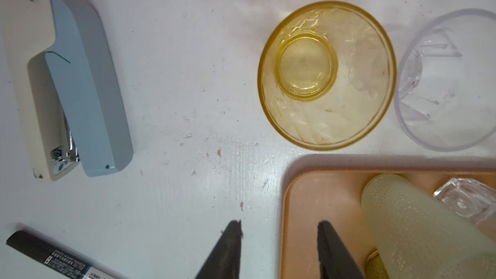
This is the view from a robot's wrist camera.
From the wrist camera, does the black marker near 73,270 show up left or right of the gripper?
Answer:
Left, as far as I can tell.
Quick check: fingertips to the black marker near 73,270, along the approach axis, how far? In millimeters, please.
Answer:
Approx. 89 mm.
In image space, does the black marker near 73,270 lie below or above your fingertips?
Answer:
The black marker near 73,270 appears below the fingertips in the picture.
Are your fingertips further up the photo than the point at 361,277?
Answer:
Yes.
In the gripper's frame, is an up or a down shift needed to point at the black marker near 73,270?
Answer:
Go down.
